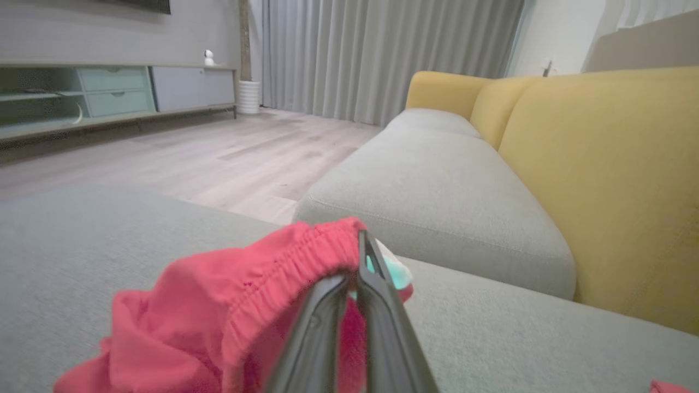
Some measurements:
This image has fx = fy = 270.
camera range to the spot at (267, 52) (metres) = 3.59
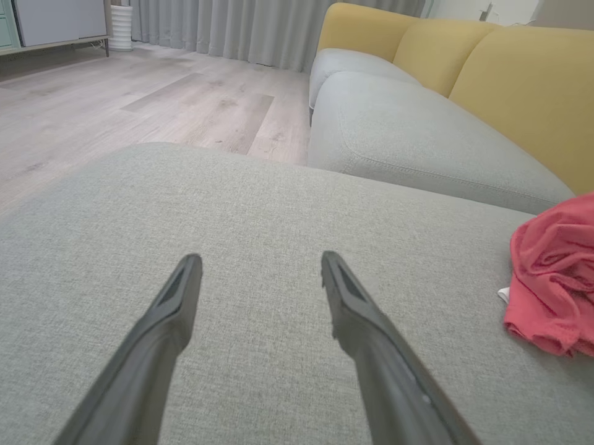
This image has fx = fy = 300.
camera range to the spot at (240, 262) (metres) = 0.24
